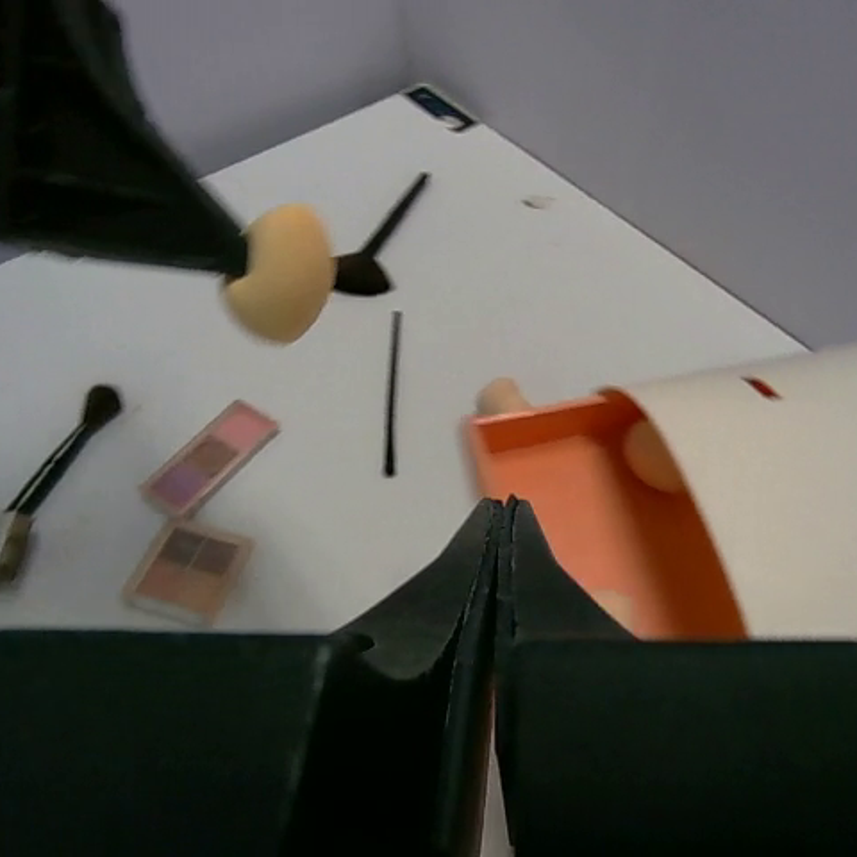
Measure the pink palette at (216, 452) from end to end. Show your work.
True span ≈ 10.8 cm
Edges: (158, 508), (260, 411)
Span in the image = √((260 - 158)² + (508 - 411)²) = 141 px
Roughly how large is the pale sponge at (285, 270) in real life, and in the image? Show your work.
True span ≈ 5.1 cm
Edges: (259, 336), (310, 208)
Span in the image = √((310 - 259)² + (336 - 208)²) = 138 px
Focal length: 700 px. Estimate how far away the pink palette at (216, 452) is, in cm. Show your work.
Depth = focal length × true span / span in the image = 700 × 10.8 / 141 = 53.6 cm
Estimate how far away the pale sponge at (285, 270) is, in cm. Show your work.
Depth = focal length × true span / span in the image = 700 × 5.1 / 138 = 25.9 cm
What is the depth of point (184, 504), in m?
0.530
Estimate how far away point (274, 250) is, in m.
0.255
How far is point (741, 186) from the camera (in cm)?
61.2
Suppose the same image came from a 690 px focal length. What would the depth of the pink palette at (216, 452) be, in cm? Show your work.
Depth = focal length × true span / span in the image = 690 × 10.8 / 141 = 52.9 cm
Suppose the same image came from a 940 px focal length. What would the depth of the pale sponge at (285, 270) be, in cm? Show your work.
Depth = focal length × true span / span in the image = 940 × 5.1 / 138 = 34.7 cm
